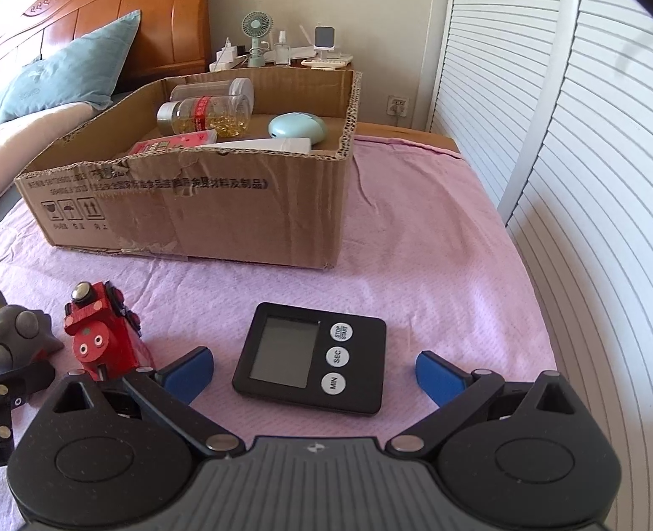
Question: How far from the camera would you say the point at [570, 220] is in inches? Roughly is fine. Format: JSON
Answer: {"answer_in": 13}

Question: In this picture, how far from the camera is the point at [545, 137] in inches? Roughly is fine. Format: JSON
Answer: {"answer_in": 15}

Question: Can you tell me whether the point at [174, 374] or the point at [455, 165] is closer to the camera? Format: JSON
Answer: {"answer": "point at [174, 374]"}

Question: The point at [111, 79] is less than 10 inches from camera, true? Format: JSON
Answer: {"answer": false}

